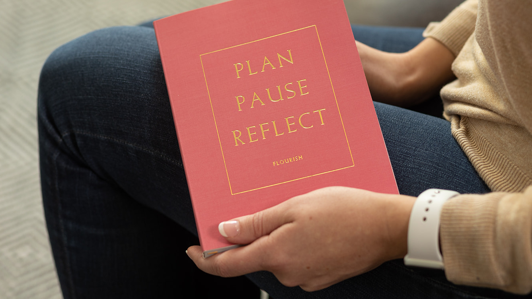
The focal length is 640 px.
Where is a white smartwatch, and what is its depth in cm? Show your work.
Location: (427, 229)
Opposite edges: (420, 266), (433, 188)
Size in the image = sqrt((433 - 420)^2 + (266 - 188)^2) = 79 px
Real size ≈ 6.2 cm
Distance from the camera = focal length * real size / size in the image = 640 * 6.2 / 79 = 50.2 cm
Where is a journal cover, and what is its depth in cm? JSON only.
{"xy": [269, 101], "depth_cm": 55.7}
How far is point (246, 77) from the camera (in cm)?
56.2
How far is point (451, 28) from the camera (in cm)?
70.9
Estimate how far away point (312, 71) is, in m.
0.561
